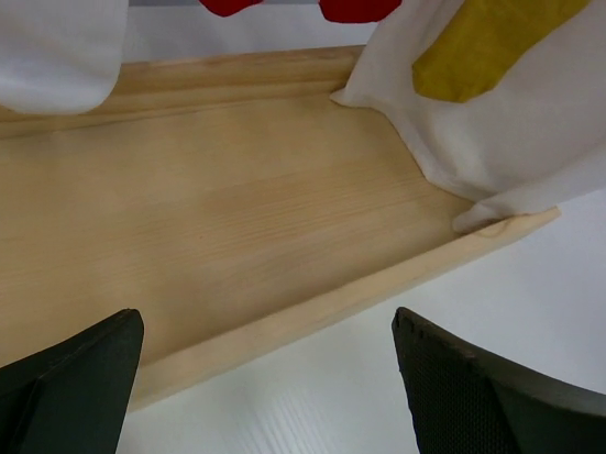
Measured from the fingertips, the white cloth bag seen at (519, 148) is 34.5 centimetres away.
